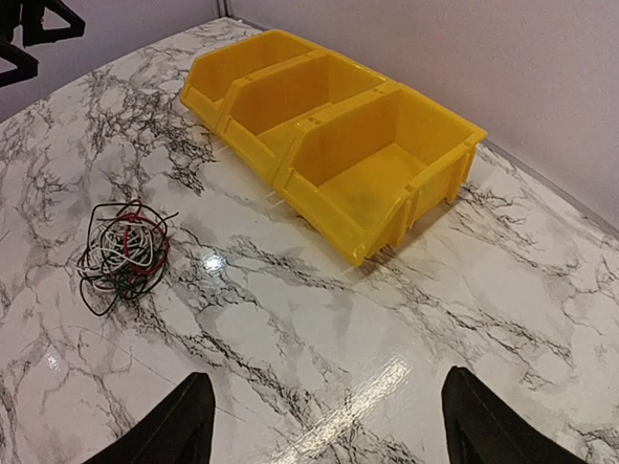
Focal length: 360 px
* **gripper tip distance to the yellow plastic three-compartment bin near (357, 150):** 12.7in
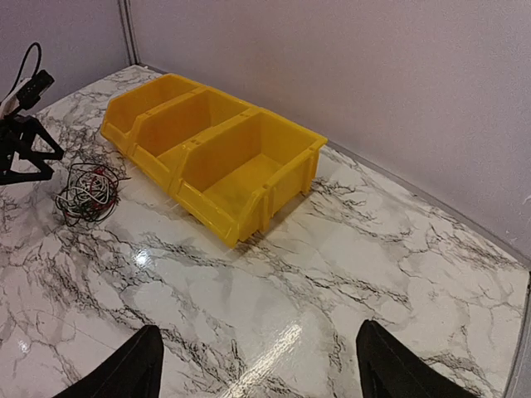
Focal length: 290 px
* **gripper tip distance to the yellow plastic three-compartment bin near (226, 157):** 12.8in
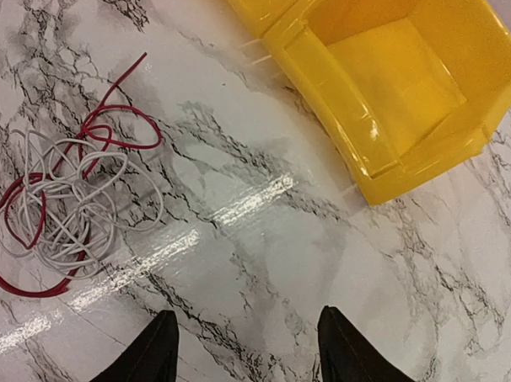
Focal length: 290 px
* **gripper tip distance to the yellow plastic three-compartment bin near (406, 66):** 8.9in
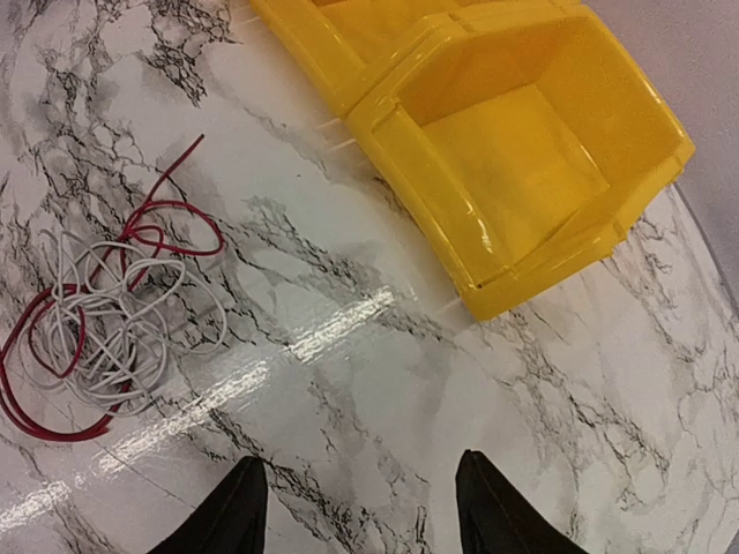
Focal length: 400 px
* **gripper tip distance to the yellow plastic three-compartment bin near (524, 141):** 9.1in
